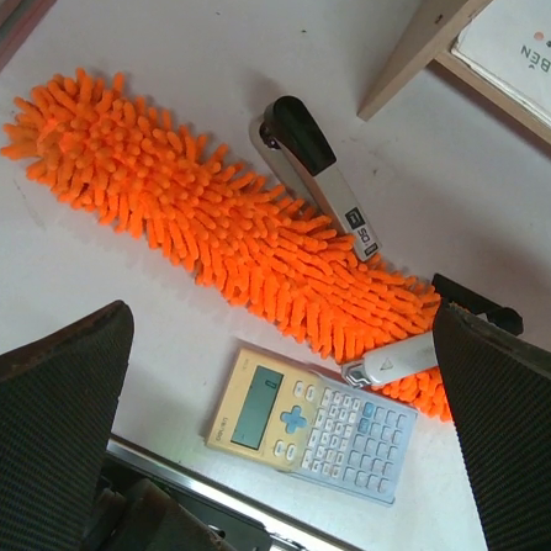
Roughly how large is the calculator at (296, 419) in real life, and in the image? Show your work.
Actual size ≈ 15.8 cm
Edge pixels: (223, 394), (404, 456)
Size in pixels = √((404 - 223)² + (456 - 394)²) = 191 px
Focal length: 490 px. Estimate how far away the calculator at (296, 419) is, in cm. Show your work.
Depth = focal length × actual size / size in pixels = 490 × 15.8 / 191 = 40.5 cm
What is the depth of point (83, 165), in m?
0.339
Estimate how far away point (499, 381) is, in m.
0.102
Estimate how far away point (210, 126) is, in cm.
40.8
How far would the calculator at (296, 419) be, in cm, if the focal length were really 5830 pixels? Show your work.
Depth = focal length × actual size / size in pixels = 5830 × 15.8 / 191 = 482.3 cm
